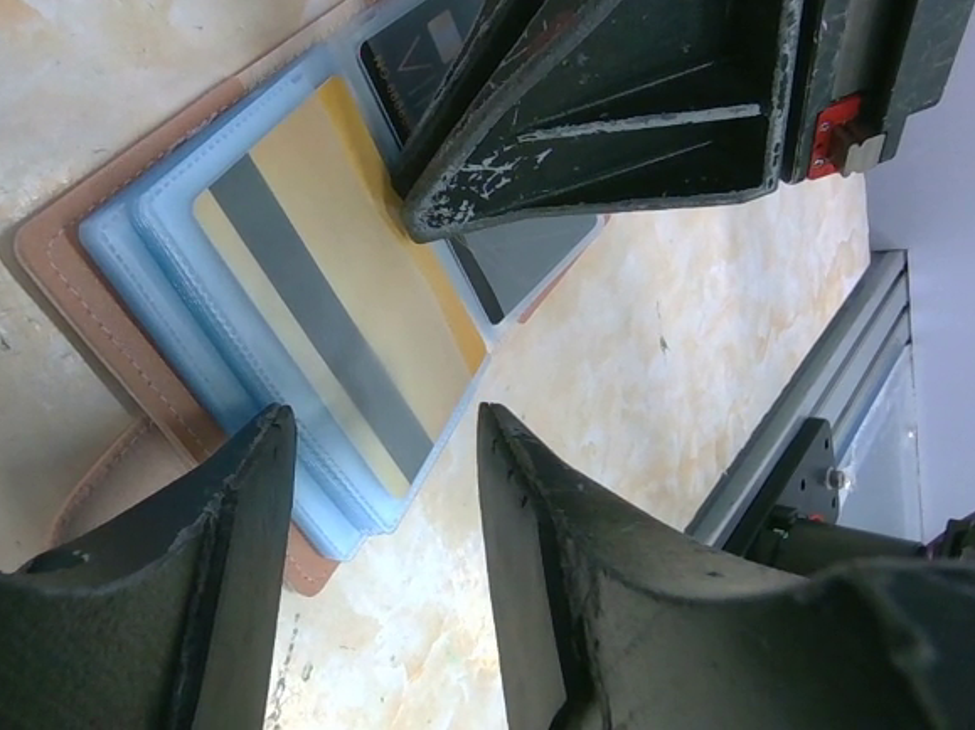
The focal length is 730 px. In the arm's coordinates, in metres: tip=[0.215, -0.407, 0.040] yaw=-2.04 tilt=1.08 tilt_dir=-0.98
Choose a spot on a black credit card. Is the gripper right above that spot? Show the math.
Black credit card: at (410, 52)
Where the gripper would land: (341, 414)
Offset right in the image ≈ 0.024 m
Offset up in the image ≈ 0.086 m
Image right, in the arm's axes = (cos(yaw), sin(yaw)) = (cos(-2.04), sin(-2.04)) = (-0.452, -0.892)
Image up, in the arm's axes = (-sin(yaw), cos(yaw)) = (0.892, -0.452)
Move = offset right * image right + offset up * image up = 0.024 * (-0.452, -0.892) + 0.086 * (0.892, -0.452) = (0.066, -0.060) m
Goal = tip + move = (0.215, -0.407) + (0.066, -0.060) = (0.281, -0.467) m
Length of the move = sqrt(0.066^2 + (-0.060)^2) = 0.089 m
Lined up (within 0.02 m)? 0.089 >= 0.02, so no
